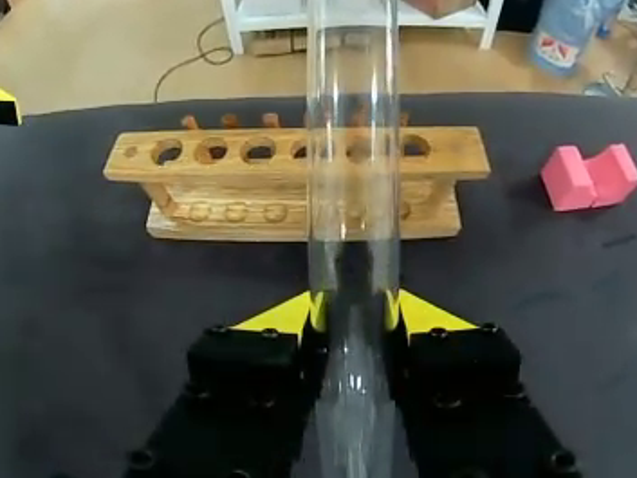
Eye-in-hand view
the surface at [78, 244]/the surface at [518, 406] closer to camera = The surface at [518, 406].
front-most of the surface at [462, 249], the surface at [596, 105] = The surface at [462, 249].
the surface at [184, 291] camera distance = 273 millimetres.
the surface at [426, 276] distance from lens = 267 millimetres.
